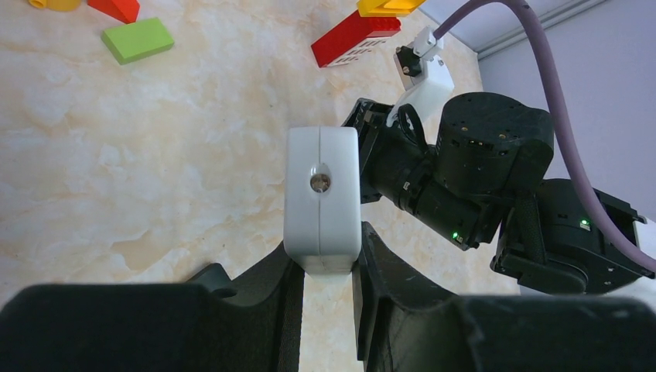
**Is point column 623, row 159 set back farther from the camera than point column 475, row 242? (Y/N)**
Y

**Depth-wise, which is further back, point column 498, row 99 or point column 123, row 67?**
point column 123, row 67

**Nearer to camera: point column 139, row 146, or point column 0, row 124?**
point column 0, row 124

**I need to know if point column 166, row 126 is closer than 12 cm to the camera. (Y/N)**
N

